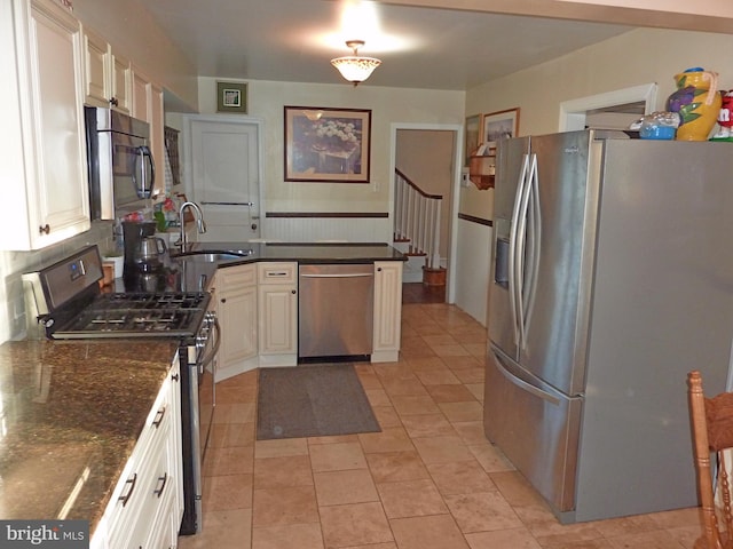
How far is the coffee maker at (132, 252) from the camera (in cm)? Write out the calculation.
Opposite edges: (132, 221), (132, 281)
True span ≈ 34.2 cm
Span in pixels = 281 − 221 = 60 px
Focal length ≈ 580 px
Depth = focal length × true span / span in pixels = 580 × 34.2 / 60 = 330.6 cm
